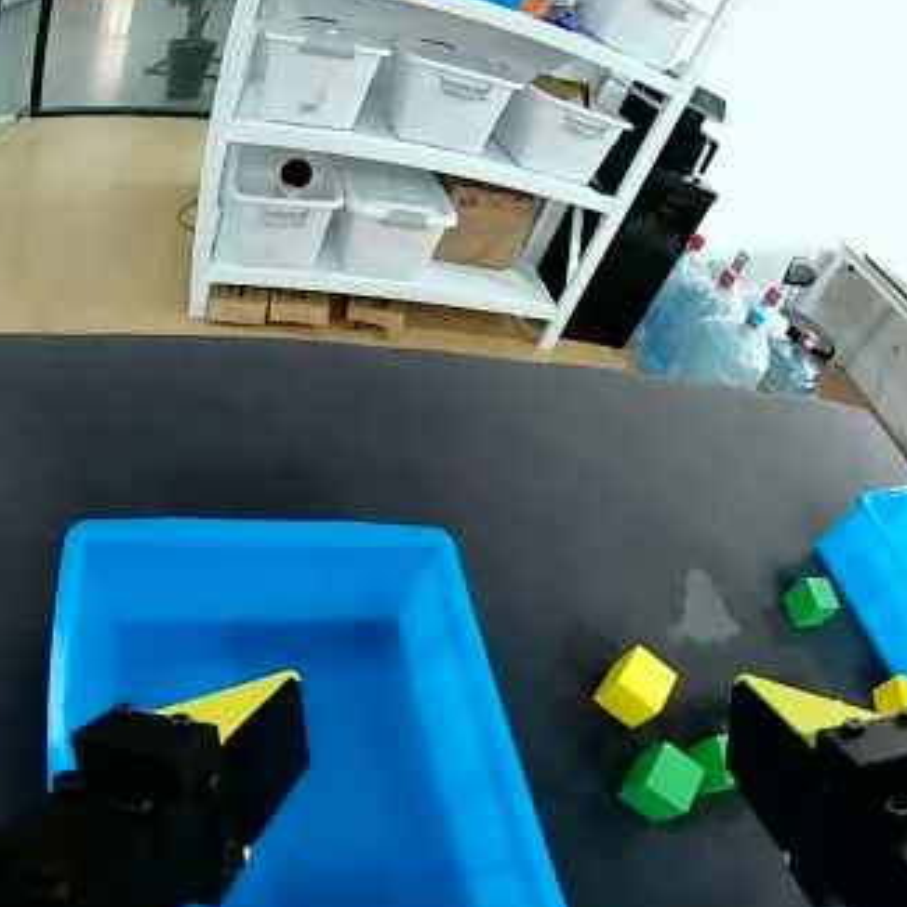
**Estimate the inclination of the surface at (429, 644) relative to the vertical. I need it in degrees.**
5 deg

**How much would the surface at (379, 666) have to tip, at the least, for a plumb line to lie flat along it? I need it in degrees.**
88 deg

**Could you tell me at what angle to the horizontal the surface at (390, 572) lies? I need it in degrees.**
86 deg

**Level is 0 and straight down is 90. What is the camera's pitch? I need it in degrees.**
44 deg

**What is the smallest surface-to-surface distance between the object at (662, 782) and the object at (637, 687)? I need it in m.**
0.019m

